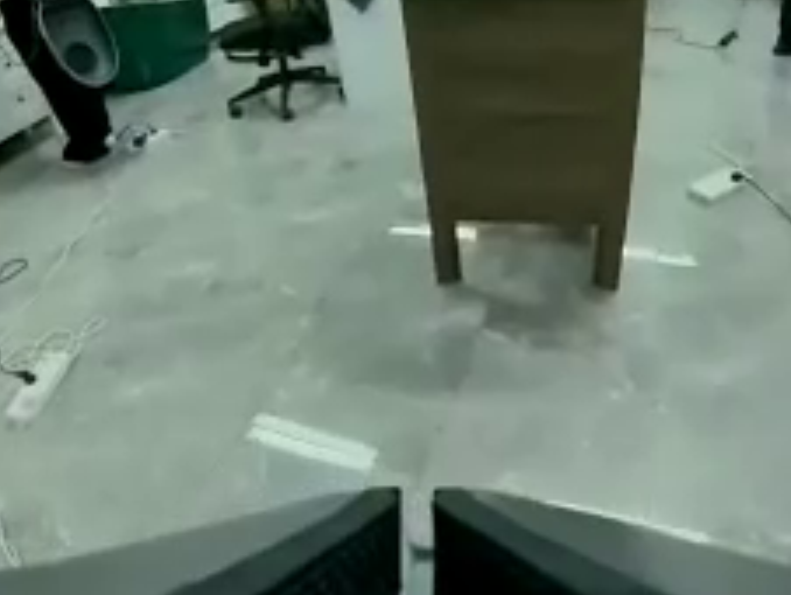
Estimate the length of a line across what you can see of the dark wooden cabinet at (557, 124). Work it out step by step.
True span ~ 45.6 cm
Endpoints: (419, 136), (639, 118)
Span in pixels = sqrt((639 - 419)**2 + (136 - 118)**2) = 221 px
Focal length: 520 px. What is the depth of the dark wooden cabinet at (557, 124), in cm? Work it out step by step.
Depth = focal length * true span / span in pixels = 520 * 45.6 / 221 = 107.3 cm
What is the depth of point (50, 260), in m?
1.657
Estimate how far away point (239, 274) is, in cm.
148.2
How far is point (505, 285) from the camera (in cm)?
131.8
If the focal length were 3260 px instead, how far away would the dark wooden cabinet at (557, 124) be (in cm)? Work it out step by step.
Depth = focal length * true span / span in pixels = 3260 * 45.6 / 221 = 672.7 cm
